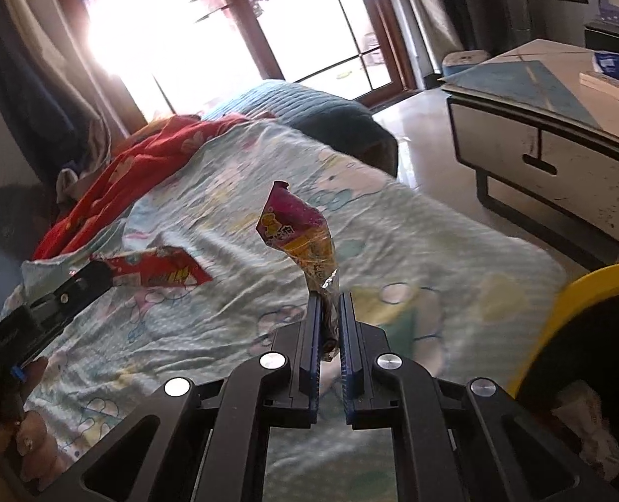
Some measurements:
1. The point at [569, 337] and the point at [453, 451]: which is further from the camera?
The point at [569, 337]
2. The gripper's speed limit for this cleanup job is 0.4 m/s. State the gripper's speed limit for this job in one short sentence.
The gripper's speed limit is 0.4 m/s.
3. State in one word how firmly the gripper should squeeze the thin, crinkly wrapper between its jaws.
Gently
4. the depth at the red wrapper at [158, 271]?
0.167 m
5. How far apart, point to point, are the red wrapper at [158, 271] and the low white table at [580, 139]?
0.721 m
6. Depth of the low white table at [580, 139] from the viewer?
0.403 m
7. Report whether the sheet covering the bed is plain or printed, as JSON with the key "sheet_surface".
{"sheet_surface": "printed"}
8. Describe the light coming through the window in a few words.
Very bright and overexposed
